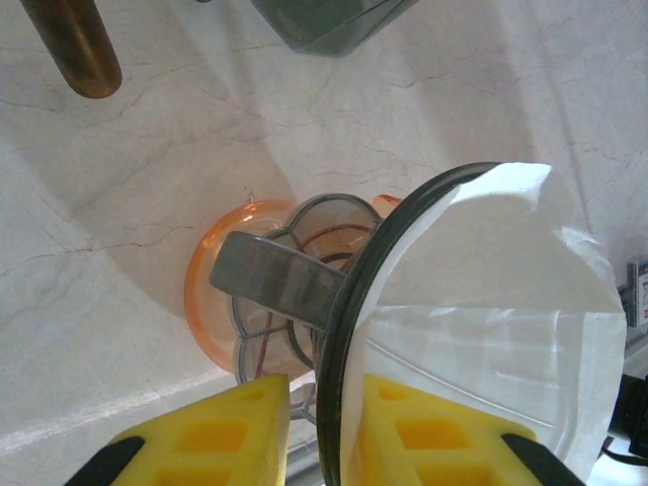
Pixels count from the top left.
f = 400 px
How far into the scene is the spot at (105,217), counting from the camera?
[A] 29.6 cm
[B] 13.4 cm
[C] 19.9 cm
C
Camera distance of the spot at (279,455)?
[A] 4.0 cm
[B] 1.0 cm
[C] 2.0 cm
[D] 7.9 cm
D
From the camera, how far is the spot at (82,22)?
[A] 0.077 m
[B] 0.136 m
B
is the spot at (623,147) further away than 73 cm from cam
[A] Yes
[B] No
B
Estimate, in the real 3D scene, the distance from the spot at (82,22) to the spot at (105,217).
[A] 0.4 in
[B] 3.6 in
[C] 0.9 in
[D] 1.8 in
B
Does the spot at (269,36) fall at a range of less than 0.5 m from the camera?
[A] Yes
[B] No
A
